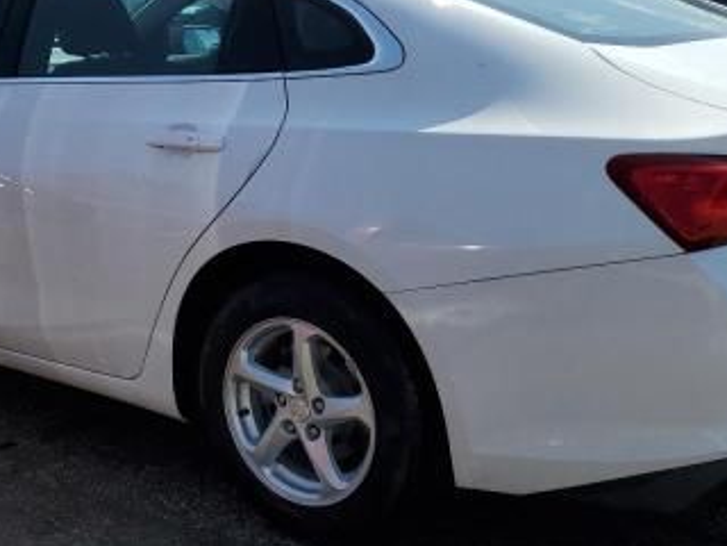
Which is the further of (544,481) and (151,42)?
(151,42)

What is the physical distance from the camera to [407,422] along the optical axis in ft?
9.85

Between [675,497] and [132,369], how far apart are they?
1585 mm

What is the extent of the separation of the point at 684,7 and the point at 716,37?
40 cm

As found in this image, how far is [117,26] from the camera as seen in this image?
3.65 metres

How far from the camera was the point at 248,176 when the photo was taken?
10.3 ft

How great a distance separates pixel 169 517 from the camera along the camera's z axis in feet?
11.5

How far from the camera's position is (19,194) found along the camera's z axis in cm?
364

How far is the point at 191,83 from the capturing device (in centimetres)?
337

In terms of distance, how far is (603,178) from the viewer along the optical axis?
267 cm

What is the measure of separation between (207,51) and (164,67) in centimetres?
16

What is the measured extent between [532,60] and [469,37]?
0.57 ft

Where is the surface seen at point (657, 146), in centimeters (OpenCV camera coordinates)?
(61, -26, 263)

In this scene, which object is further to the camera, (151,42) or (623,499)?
(151,42)

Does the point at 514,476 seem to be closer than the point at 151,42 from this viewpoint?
Yes

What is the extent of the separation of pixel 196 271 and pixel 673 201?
129cm

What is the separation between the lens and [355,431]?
3.20m

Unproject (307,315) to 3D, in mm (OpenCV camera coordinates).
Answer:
(-139, 105, 3083)

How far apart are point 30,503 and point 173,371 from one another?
2.01ft

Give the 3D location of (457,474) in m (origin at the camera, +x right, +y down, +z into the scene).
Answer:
(0.22, 0.48, 2.98)

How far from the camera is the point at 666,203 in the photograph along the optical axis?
8.59ft
